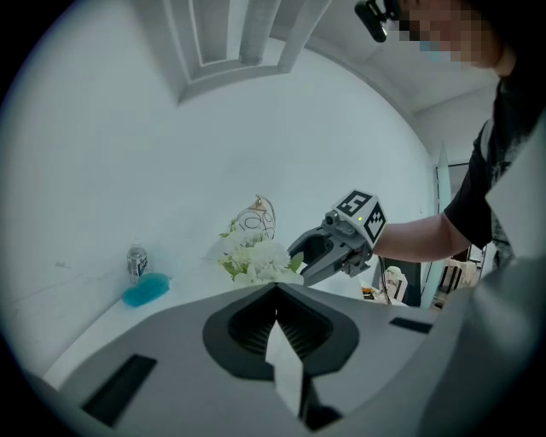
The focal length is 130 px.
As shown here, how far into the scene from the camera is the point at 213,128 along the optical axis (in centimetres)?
47.2

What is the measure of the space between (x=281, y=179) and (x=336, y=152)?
1.245 ft

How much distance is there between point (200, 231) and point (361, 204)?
53.1 cm

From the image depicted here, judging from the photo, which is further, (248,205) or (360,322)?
(248,205)

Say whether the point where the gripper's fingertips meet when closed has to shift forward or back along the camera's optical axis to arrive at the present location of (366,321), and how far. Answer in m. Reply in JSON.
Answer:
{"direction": "back", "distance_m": 0.065}

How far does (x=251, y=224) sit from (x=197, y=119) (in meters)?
0.556

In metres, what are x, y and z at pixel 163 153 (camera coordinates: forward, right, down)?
(0.420, -0.482, -0.286)

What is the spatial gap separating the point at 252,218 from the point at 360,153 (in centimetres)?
80.5

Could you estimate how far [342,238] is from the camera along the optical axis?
20.7 centimetres

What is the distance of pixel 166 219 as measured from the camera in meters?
0.439

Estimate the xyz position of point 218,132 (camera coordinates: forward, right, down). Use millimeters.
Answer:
(479, -245, -380)

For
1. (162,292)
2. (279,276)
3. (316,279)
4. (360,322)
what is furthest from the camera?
(162,292)

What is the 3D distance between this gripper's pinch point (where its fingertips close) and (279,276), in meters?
0.043

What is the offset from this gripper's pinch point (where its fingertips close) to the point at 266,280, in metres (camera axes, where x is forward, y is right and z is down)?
(0.035, -0.017, 0.020)

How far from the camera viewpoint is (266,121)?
0.528m

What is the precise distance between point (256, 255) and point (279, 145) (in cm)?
55.2

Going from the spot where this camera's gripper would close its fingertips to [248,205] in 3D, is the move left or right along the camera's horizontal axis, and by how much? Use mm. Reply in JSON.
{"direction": "left", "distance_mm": 114}

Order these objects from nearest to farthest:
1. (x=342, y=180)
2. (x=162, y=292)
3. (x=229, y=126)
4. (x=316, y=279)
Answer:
(x=316, y=279), (x=162, y=292), (x=229, y=126), (x=342, y=180)

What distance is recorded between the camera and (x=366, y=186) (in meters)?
0.701

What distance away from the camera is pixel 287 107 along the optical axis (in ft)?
1.805

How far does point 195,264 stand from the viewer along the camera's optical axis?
473 millimetres

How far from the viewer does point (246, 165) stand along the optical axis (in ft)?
1.698

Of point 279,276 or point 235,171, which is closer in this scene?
point 279,276

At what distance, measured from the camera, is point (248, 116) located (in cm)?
50.6

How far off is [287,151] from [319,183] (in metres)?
0.221

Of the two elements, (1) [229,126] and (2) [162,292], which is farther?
(1) [229,126]

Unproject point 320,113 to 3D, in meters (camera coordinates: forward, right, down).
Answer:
(0.598, 0.264, -0.605)
